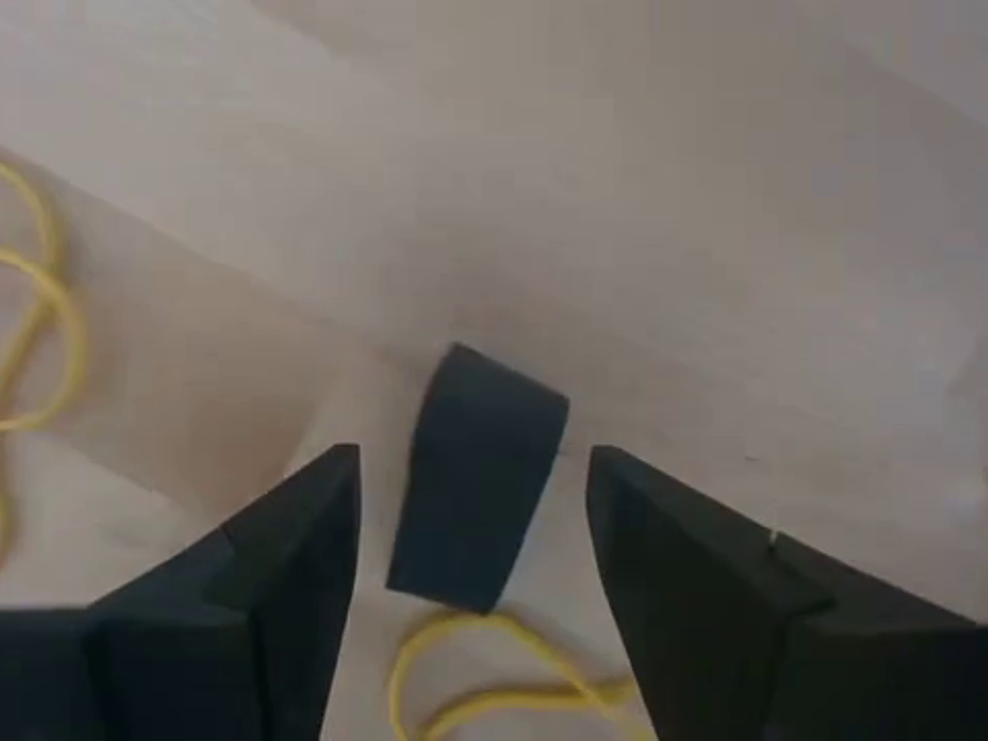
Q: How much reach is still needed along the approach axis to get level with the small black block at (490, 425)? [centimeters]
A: 1.9 cm forward.
